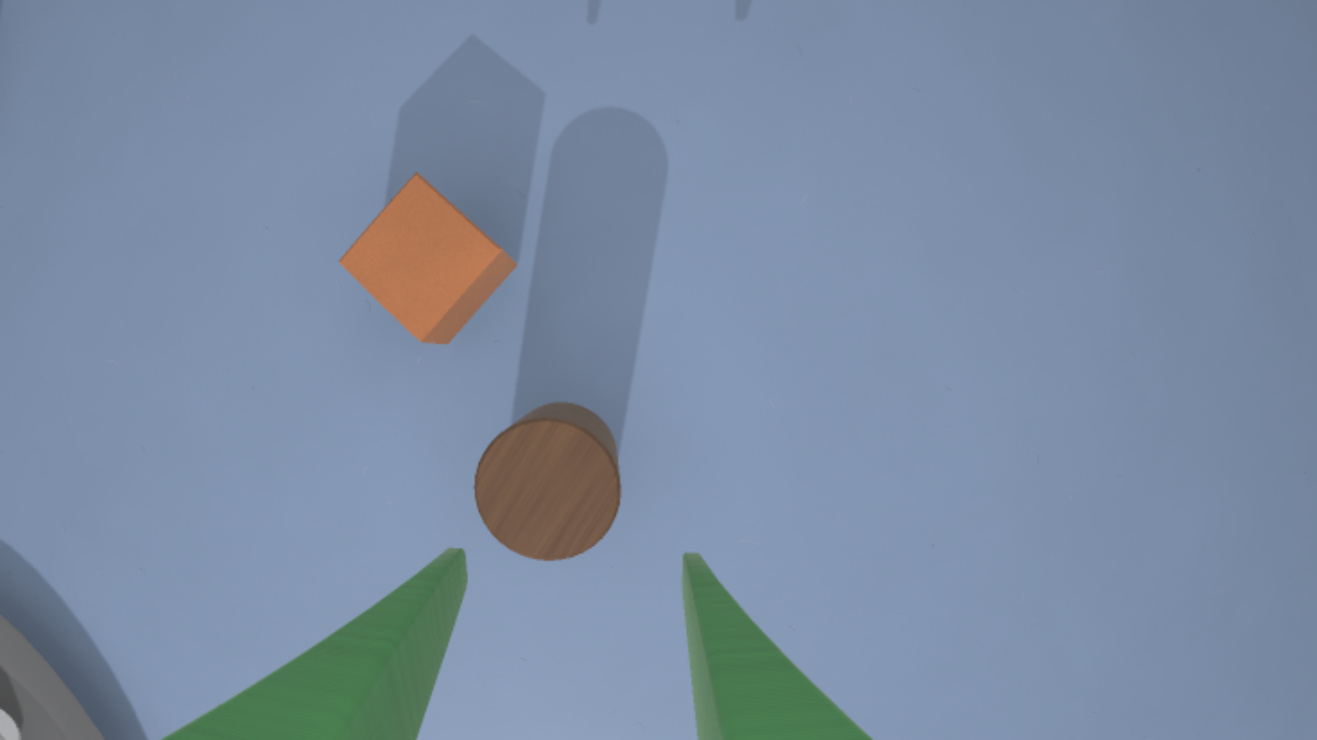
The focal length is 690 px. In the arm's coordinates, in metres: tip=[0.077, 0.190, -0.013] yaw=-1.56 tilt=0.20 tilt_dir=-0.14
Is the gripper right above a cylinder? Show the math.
Cylinder: pixel (550, 482)
Going straight down, the gripper lands at: (579, 527)
Offset right in the image ≈ -0.007 m
Offset up in the image ≈ 0.011 m
Image right, in the arm's axes = (cos(yaw), sin(yaw)) = (cos(-1.56), sin(-1.56)) = (0.011, -1.000)
Image up, in the arm's axes = (-sin(yaw), cos(yaw)) = (1.000, 0.011)
Move = offset right × image right + offset up × image up = -0.007 × (0.011, -1.000) + 0.011 × (1.000, 0.011) = (0.011, 0.007) m
Goal = tip + move = (0.077, 0.190) + (0.011, 0.007) = (0.088, 0.197) m
Distance to move = √(0.011² + 0.007²) = 0.013 m
Lined up (within 0.02 m)? 0.013 < 0.02, so yes
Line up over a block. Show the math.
Block: pixel (427, 262)
Going straight down, the gripper lands at: (579, 527)
Offset right in the image ≈ -0.041 m
Offset up in the image ≈ 0.062 m
Image right, in the arm's axes = (cos(yaw), sin(yaw)) = (cos(-1.56), sin(-1.56)) = (0.011, -1.000)
Image up, in the arm's axes = (-sin(yaw), cos(yaw)) = (1.000, 0.011)
Move = offset right × image right + offset up × image up = -0.041 × (0.011, -1.000) + 0.062 × (1.000, 0.011) = (0.062, 0.042) m
Goal = tip + move = (0.077, 0.190) + (0.062, 0.042) = (0.139, 0.232) m
Distance to move = √(0.062² + 0.042²) = 0.075 m
Lined up to begin with (within 0.02 m)? 0.075 ≥ 0.02, so no
